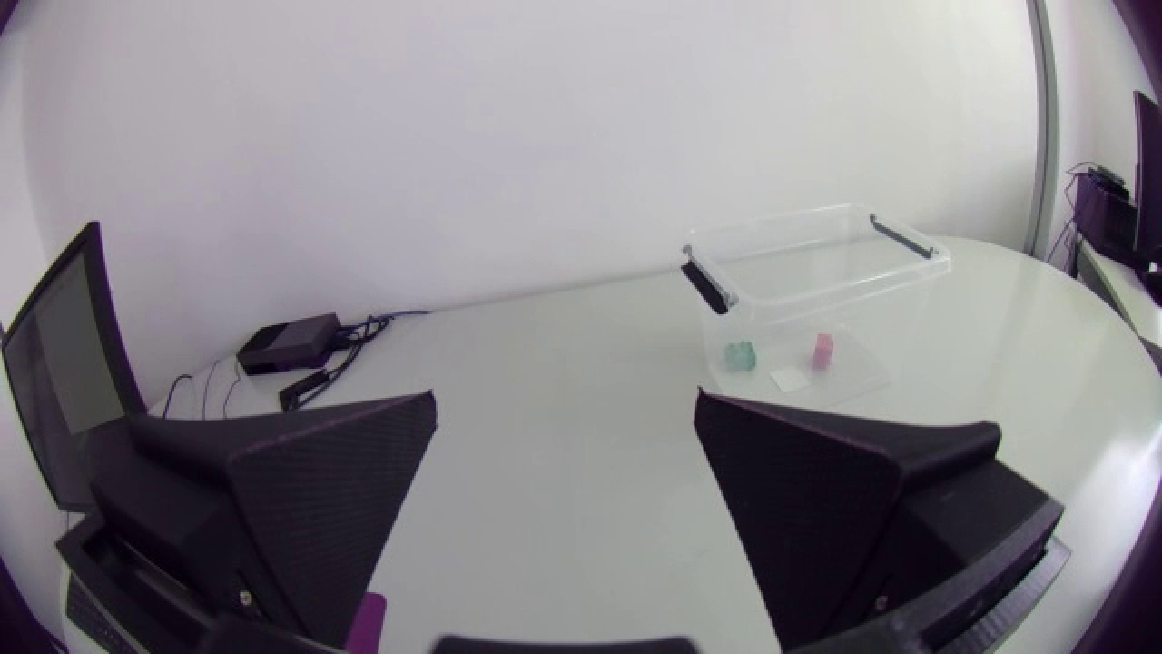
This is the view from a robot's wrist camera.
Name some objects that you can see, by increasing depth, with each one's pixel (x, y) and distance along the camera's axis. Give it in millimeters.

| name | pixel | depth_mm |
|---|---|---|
| clear plastic container | [816, 307] | 290 |
| pink block | [821, 358] | 350 |
| white paper piece | [788, 378] | 362 |
| black cable | [349, 338] | 733 |

